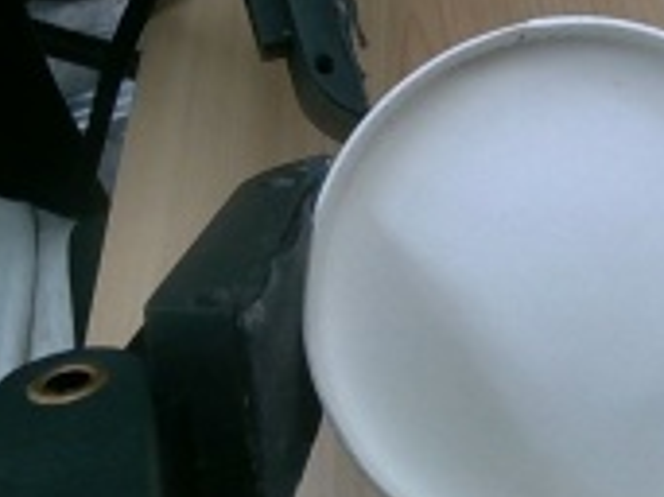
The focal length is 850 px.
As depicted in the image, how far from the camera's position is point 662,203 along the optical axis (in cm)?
7.6

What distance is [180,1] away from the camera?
0.414 metres

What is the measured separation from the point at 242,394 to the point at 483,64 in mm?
37

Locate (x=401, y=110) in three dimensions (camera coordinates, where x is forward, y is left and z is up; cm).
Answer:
(8.2, -0.7, 1.3)

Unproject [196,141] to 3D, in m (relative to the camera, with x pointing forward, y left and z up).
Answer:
(0.351, 0.053, 0.043)

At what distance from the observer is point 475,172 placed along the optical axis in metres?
0.081

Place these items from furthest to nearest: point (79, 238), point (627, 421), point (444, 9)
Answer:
point (79, 238), point (444, 9), point (627, 421)

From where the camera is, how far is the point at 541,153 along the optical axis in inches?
3.11

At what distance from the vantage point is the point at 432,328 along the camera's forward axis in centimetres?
8.1

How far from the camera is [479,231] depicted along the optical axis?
0.264ft

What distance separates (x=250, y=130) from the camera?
34.3 centimetres

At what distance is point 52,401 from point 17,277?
317 millimetres

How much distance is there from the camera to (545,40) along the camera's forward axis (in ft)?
0.256

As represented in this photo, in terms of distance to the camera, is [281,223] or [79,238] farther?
[79,238]

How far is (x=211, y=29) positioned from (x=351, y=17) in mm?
257

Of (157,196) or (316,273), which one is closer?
(316,273)

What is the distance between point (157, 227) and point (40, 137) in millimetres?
206

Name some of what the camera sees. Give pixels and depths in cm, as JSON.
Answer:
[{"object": "cup", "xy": [580, 293], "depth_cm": 7.8}]
